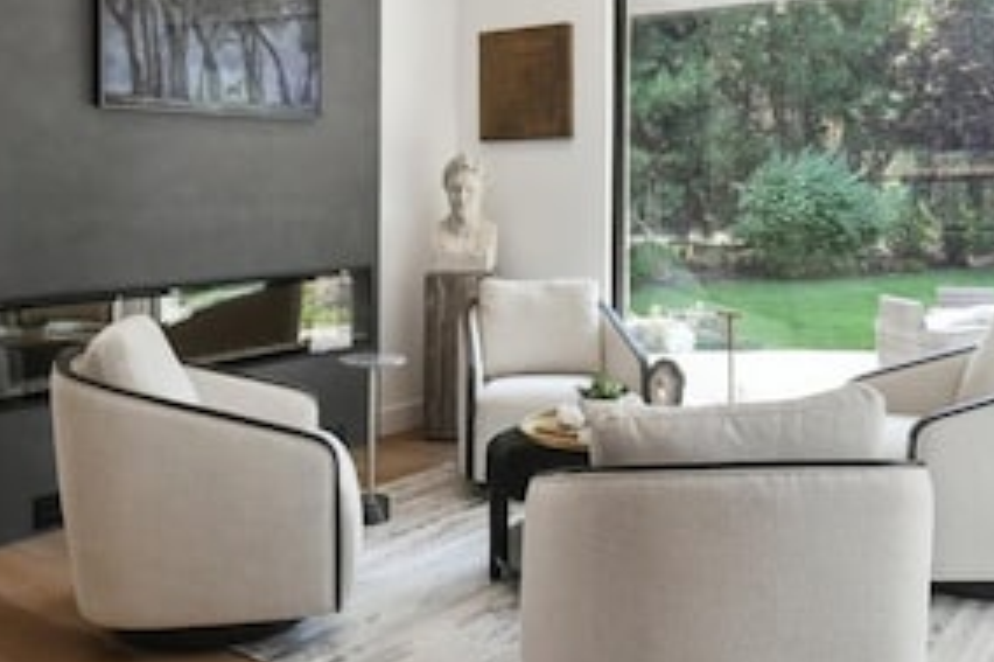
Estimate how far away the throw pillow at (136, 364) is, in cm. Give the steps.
Opposite edges: (72, 364), (200, 398)
True size: about 37.9 cm
Size in the image = sqrt((200 - 72)^2 + (398 - 364)^2) = 132 px
Focal length: about 1030 px
Depth = focal length * true size / size in the image = 1030 * 37.9 / 132 = 295.7 cm
